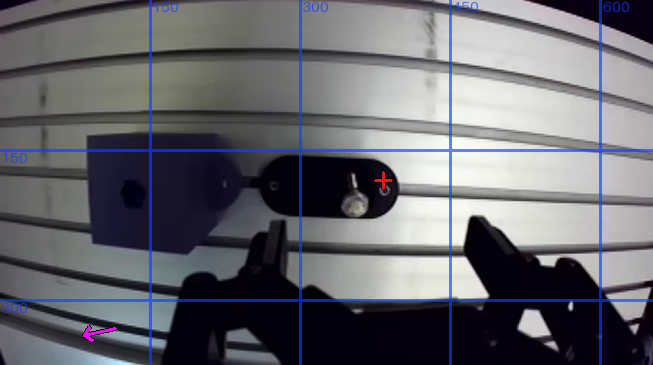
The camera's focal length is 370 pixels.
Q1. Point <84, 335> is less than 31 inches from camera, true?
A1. yes

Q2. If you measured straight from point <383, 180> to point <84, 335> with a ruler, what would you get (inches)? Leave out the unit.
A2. 13.3

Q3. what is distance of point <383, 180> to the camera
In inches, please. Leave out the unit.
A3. 10.8

